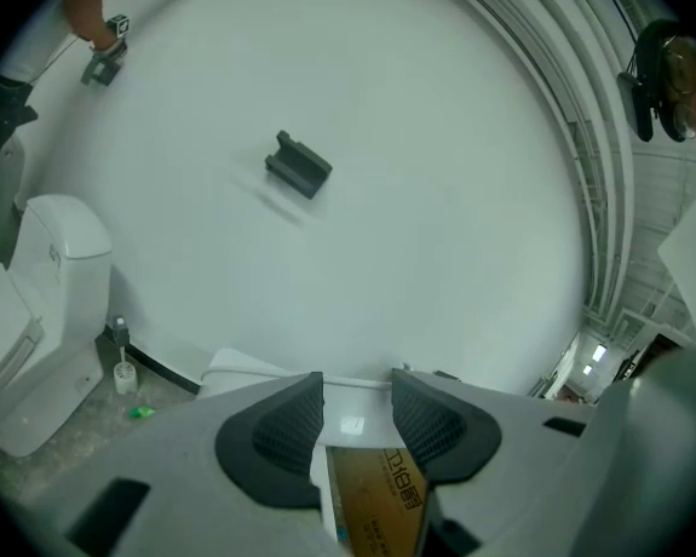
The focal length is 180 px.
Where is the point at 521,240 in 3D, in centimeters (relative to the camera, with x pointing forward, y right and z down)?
(76.4, 94.8, -21.7)

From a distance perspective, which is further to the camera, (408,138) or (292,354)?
(292,354)

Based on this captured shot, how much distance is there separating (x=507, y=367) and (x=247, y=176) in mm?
2146

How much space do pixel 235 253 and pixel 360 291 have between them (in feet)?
1.45

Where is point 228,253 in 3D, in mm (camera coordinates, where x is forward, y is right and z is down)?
(525, -382, -80)

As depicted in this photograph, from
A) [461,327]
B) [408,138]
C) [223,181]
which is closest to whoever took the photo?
[223,181]

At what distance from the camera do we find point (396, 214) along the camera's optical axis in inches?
23.57

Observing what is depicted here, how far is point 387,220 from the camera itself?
1.967ft

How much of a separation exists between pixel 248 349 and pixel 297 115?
2.710 feet

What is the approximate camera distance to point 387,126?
0.50 meters

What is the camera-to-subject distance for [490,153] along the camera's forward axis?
1.912 feet

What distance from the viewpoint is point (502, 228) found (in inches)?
27.98

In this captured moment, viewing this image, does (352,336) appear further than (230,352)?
Yes

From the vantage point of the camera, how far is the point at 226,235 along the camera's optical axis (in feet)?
1.67

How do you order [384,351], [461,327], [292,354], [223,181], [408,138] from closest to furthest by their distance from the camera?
[223,181], [408,138], [292,354], [384,351], [461,327]

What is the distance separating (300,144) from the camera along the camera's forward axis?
1.318ft

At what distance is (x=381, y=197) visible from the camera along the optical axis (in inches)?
22.53

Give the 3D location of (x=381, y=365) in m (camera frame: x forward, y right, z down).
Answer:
(0.800, 0.158, 0.407)

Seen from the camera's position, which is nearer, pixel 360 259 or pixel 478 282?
pixel 360 259

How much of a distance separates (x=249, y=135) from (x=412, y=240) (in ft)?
2.10

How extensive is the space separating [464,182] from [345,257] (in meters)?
0.56

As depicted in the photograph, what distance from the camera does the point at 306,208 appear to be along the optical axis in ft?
1.77

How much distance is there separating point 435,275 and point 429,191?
0.33m
